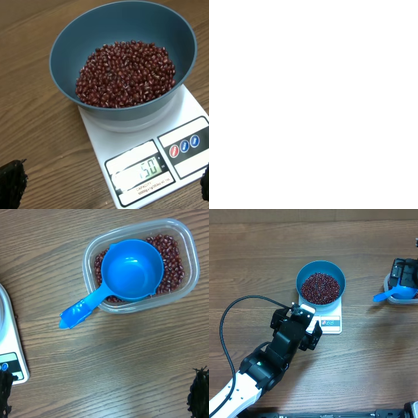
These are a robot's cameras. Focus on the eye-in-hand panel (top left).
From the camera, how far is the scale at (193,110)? 248 millimetres
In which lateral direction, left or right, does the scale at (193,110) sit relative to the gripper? right
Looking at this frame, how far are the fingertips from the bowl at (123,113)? 95 millimetres
